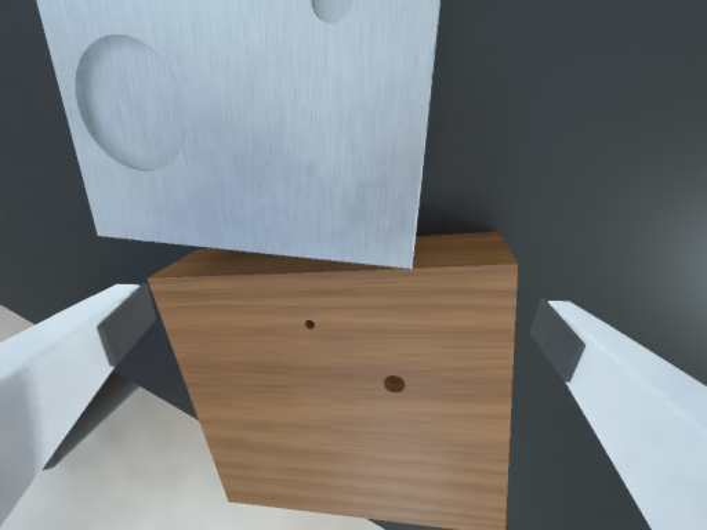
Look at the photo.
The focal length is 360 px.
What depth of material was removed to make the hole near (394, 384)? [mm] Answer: Around 8 millimetres
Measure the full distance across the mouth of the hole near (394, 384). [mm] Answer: Around 12 millimetres
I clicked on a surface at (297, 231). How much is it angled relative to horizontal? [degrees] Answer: Around 0 deg
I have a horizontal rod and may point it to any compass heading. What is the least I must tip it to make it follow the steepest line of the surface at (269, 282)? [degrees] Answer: Around 1 deg
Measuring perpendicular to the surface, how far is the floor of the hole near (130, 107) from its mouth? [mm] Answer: Around 3 millimetres
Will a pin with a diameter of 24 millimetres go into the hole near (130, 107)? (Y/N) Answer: Y
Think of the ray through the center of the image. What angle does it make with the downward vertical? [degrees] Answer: Around 25 deg
